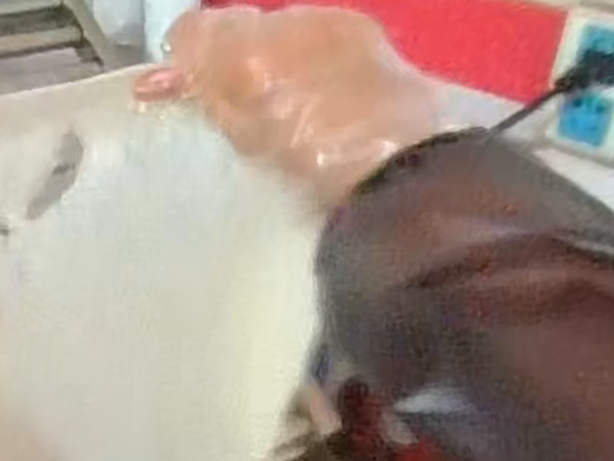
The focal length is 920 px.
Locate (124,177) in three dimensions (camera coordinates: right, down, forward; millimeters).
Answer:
(-86, -24, 425)

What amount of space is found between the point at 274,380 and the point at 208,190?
0.123 metres

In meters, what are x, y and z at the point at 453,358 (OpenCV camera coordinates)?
(0.052, 0.047, 0.332)

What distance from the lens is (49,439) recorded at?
45.0 centimetres

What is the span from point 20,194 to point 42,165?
0.054 feet

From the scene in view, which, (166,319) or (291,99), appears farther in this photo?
(166,319)

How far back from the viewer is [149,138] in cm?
42.4

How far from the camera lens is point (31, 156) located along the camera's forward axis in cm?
40.1

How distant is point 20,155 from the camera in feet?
1.307

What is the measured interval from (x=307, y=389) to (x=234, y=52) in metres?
0.261

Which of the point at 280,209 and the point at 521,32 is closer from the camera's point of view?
the point at 280,209

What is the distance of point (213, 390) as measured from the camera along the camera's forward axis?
1.623 feet

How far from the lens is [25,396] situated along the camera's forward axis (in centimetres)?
43.5

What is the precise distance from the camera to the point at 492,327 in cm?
32.2

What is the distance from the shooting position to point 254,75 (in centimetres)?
37.7

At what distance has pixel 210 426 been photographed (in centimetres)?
50.1

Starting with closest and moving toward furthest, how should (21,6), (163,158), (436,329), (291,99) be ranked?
(436,329) < (291,99) < (163,158) < (21,6)

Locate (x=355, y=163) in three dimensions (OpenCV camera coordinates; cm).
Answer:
(1.9, -2.6, 37.7)

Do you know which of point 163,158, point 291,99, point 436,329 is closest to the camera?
point 436,329

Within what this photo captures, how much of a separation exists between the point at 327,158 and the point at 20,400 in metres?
0.194

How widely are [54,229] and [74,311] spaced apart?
0.045 m

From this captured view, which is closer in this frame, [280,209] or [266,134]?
[266,134]

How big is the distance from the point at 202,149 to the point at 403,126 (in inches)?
3.68
